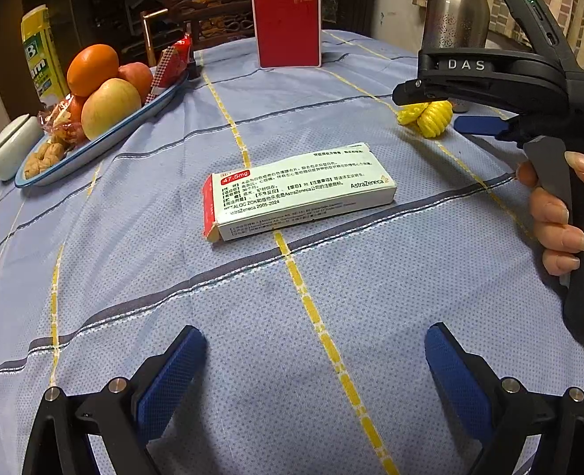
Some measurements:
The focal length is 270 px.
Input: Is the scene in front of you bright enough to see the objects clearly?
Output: Yes, it is well lit.
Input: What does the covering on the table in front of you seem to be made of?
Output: It seems to be made of woven fabric.
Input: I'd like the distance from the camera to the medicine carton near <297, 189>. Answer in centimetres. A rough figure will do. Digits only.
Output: 14
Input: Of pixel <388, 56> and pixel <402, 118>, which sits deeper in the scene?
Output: pixel <388, 56>
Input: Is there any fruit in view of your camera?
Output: Yes, there is.
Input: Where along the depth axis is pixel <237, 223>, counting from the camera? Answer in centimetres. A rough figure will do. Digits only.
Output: 14
